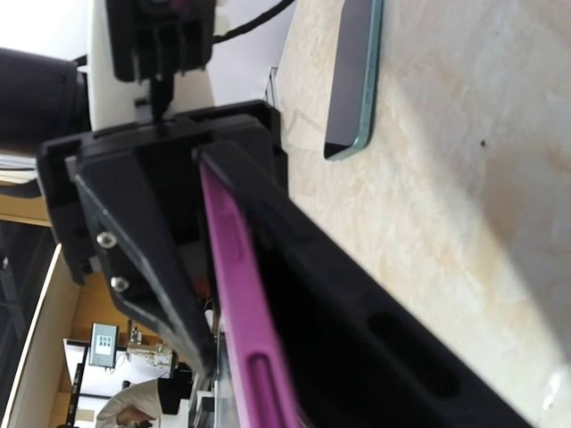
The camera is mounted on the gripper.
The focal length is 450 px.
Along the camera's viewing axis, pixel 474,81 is 19.4 cm out.
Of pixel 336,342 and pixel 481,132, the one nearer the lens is pixel 336,342.
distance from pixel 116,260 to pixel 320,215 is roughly 24.5 cm
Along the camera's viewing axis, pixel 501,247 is 16.4 cm out.
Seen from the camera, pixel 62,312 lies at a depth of 571.7 cm.
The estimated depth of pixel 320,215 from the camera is 38.7 cm.
